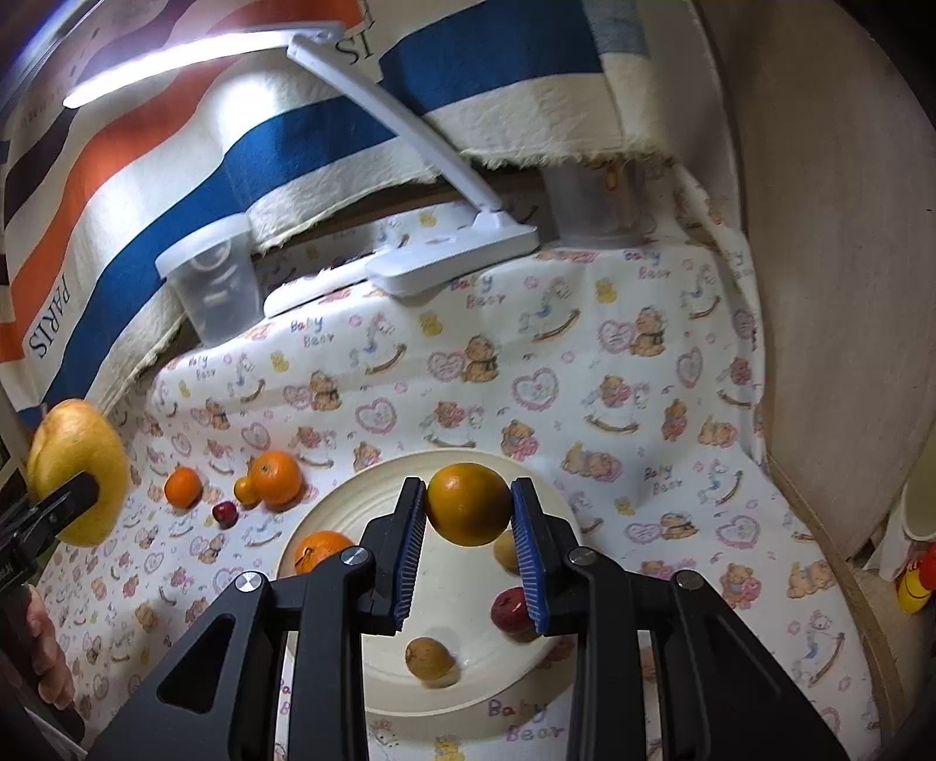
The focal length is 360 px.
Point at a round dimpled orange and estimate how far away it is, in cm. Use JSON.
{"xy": [468, 504], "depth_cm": 10.4}
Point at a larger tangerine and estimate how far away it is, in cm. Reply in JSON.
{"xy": [276, 477], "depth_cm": 27.7}
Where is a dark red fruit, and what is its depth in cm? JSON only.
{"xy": [509, 607], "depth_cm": 15.7}
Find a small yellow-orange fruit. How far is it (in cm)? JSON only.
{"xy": [245, 489], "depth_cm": 28.8}
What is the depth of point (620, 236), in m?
0.241
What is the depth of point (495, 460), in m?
0.254
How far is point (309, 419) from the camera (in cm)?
29.5
